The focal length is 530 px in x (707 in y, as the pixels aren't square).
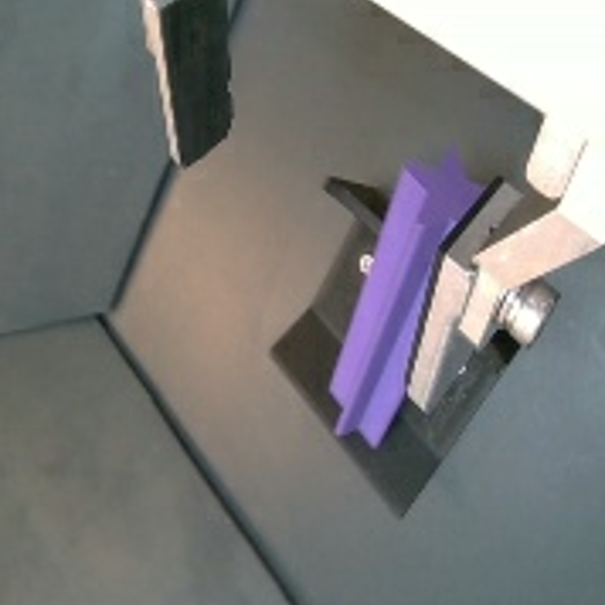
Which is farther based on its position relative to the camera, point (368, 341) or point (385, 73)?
point (385, 73)

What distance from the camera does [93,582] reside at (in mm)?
397

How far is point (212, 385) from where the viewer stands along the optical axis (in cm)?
43.6

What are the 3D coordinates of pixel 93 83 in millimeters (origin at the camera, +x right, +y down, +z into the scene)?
(-159, -125, 403)

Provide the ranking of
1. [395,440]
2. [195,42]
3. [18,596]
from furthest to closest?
[18,596]
[395,440]
[195,42]

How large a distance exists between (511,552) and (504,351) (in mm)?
120

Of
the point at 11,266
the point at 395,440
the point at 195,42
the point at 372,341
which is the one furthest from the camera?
the point at 11,266

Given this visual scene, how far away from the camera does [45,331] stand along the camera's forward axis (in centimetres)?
48.1

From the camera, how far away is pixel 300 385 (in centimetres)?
35.5

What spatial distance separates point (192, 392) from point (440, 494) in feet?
0.695

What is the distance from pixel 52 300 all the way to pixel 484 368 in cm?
36.6

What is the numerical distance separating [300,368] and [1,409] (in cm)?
28.0

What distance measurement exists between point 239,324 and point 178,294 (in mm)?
64

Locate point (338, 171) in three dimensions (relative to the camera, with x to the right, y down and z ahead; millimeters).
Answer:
(24, -68, 374)

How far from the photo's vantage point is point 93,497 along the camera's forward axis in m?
0.423

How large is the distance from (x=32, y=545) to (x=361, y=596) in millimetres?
262

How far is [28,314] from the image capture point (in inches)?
18.46

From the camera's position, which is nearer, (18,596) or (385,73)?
(385,73)

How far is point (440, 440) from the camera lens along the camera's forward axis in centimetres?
34.2

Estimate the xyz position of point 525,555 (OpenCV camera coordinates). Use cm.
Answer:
(13.9, 11.9, 32.9)

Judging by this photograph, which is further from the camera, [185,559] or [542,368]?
[185,559]

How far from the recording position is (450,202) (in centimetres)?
23.0

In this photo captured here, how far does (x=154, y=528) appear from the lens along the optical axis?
1.365 feet
